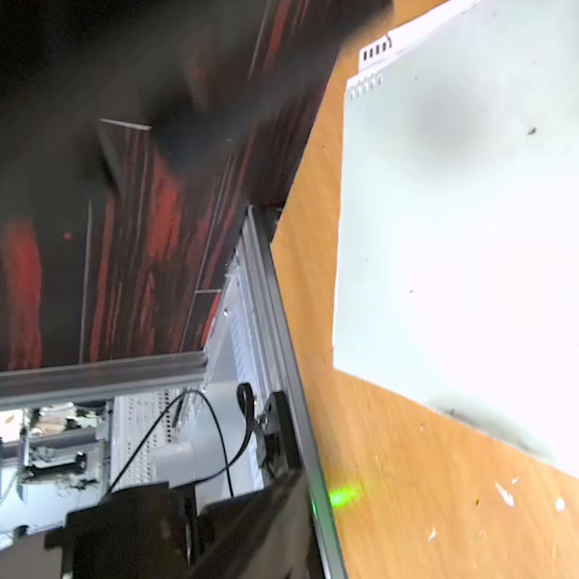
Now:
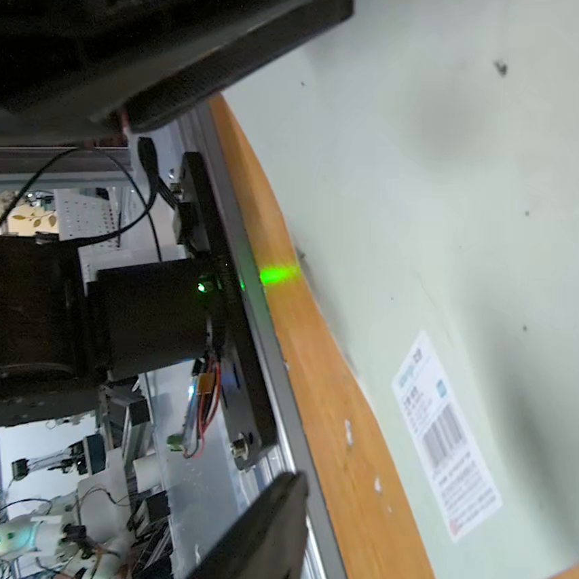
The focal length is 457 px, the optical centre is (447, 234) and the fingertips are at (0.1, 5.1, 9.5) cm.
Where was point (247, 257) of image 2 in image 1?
[319, 480]
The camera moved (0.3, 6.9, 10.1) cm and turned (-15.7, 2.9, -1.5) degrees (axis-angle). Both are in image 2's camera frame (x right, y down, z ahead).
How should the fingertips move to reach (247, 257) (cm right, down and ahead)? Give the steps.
Match in image 1: (319, 480)
Lens distortion: small, but non-square pixels can throw off triangulation
Estimated depth ≈ 28.7 cm
Right of the camera = (x - centre x) * depth / focal length = (247 - 447) * 28.7 / 457 = -12.6 cm
Down from the camera = (y - centre y) * depth / focal length = (257 - 234) * 28.7 / 457 = 1.4 cm
From the fingertips = (right, down, depth) - fingertips = (-12.6, 1.4, 28.7) - (0.1, 5.1, 9.5) = (-12.7, -3.7, 19.2) cm
If I closed now, would that point be between the fingertips? no
